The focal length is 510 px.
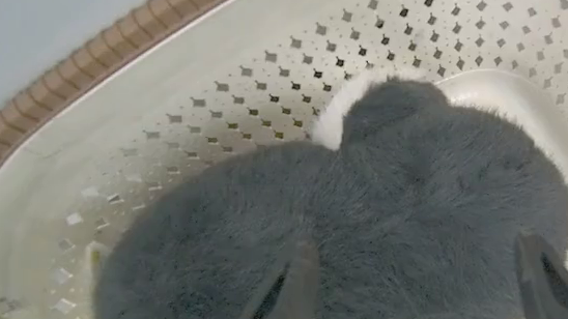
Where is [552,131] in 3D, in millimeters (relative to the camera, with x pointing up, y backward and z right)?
(19, -280, 157)

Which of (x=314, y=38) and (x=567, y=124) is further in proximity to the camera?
(x=567, y=124)

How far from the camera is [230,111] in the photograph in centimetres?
26.4

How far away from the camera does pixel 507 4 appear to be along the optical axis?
239mm

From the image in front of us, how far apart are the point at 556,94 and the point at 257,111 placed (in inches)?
6.58

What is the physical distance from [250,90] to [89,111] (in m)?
0.068

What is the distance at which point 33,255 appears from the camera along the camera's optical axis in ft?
0.746

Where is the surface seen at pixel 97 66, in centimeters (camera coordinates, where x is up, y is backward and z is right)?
(3.3, -21.1, -6.6)

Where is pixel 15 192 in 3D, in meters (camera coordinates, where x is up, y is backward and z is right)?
(-0.014, -0.221, -0.100)

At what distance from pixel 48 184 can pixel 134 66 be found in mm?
61

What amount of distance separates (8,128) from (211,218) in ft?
0.263

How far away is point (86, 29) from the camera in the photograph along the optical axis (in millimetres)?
211

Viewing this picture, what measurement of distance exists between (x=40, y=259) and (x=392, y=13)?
0.182m

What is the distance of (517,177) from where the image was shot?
0.184m

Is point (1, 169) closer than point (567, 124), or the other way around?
point (1, 169)

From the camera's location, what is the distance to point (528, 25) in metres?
0.246

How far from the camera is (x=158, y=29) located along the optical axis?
0.207 m

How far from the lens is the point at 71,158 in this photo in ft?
0.769

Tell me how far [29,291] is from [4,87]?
79mm

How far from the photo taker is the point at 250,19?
21.6cm
